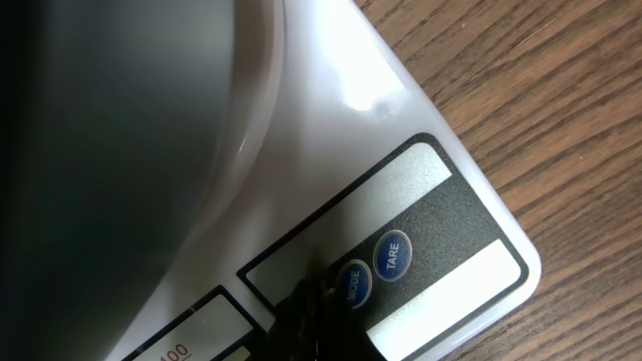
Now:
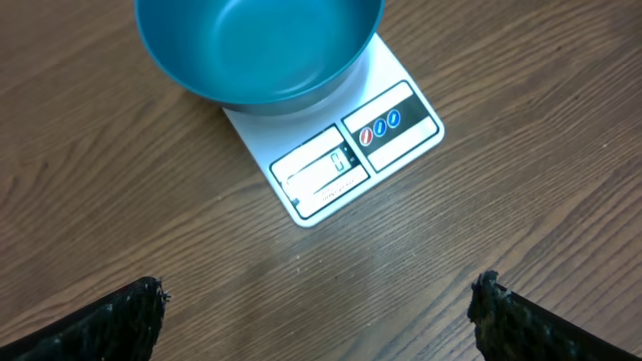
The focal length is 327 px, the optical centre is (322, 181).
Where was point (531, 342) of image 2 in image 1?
on the gripper
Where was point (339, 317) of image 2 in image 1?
out of view
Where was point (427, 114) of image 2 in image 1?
[496, 234]
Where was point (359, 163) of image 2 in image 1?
out of view
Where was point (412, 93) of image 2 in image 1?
[451, 174]
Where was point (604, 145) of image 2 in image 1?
out of view
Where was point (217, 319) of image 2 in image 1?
out of view
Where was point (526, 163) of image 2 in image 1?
out of view
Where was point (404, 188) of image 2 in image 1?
out of view
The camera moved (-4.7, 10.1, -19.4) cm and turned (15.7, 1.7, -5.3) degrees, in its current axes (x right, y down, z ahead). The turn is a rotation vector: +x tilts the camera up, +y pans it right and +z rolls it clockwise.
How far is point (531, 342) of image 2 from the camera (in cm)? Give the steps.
Same point in image 1: it moves with the camera, so can't triangulate
Estimated depth ~ 7.2 cm
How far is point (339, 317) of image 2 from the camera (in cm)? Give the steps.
Same point in image 1: out of view, so can't triangulate
Estimated depth ~ 26.9 cm
